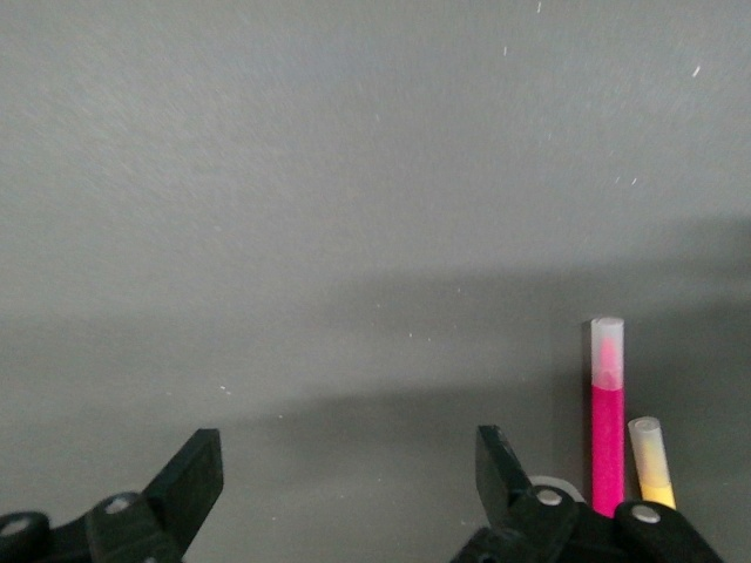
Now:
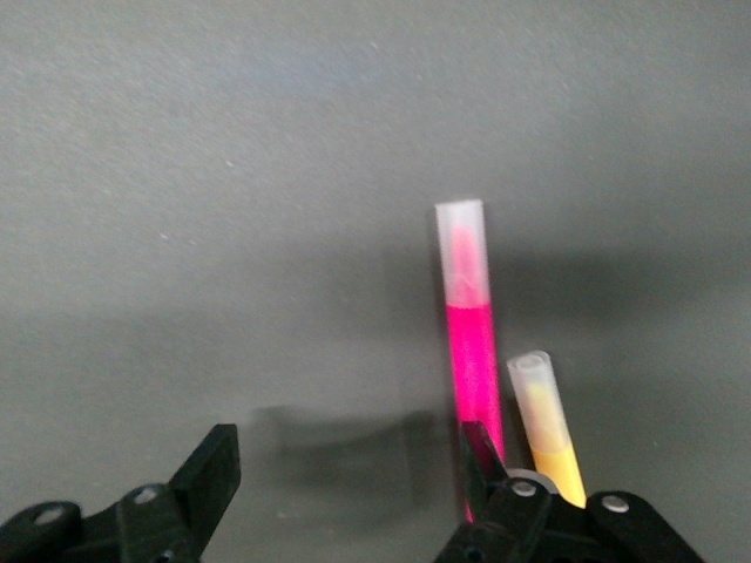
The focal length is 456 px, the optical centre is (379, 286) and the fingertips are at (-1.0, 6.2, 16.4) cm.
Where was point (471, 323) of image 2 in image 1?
[610, 400]
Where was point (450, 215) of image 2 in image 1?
[600, 329]
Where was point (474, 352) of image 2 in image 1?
[610, 419]
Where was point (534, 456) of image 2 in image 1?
[642, 490]
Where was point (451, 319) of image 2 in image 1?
[595, 397]
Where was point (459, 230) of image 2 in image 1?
[607, 339]
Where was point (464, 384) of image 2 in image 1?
[601, 440]
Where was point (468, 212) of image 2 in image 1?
[615, 329]
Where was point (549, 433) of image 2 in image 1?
[654, 474]
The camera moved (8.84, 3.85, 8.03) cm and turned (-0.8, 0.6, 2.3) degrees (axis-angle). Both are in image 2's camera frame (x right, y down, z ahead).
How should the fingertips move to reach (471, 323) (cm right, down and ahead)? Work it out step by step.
Same point in image 1: (610, 400)
Lens distortion: small
Without the rotation = (610, 400) rotated by (0.8, -0.6, -2.3) degrees = (608, 384)
Parallax in x = 608 - 471 = 137 px
Pixels from centre = 608 - 379 = 229 px
Depth = (focal length * move right - pixels from centre * move ahead) / parallax = (456 * 8.84 - 229 * 8.03) / 137 = (4031.04 - 1838.87) / 137 = 2192.17 / 137 = 16.0 cm
Right of the camera = (x - centre x) * depth / focal length = (471 - 379) * 16.0 / 456 = 3.2 cm
Down from the camera = (y - centre y) * depth / focal length = (323 - 286) * 16.0 / 456 = 1.3 cm
From the fingertips = (right, down, depth) - fingertips = (3.2, 1.3, 16.0) - (-1.0, 6.2, 16.4) = (4.2, -4.9, -0.4) cm
Between the fingers? no
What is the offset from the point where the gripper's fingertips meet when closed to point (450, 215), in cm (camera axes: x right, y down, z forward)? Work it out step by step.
Same point in image 1: (600, 329)
Lens distortion: small
Without the rotation = (600, 329) rotated by (0.8, -0.6, -2.3) degrees = (595, 314)
Parallax in x = 595 - 450 = 145 px
Pixels from centre = 595 - 379 = 216 px
Depth = (focal length * move right - pixels from centre * move ahead) / parallax = (456 * 8.84 - 216 * 8.03) / 145 = (4031.04 - 1734.48) / 145 = 2296.56 / 145 = 15.8 cm
Right of the camera = (x - centre x) * depth / focal length = (450 - 379) * 15.8 / 456 = 2.5 cm
Down from the camera = (y - centre y) * depth / focal length = (215 - 286) * 15.8 / 456 = -2.5 cm
From the fingertips = (right, down, depth) - fingertips = (2.5, -2.5, 15.8) - (-1.0, 6.2, 16.4) = (3.5, -8.7, -0.6) cm
Between the fingers? no
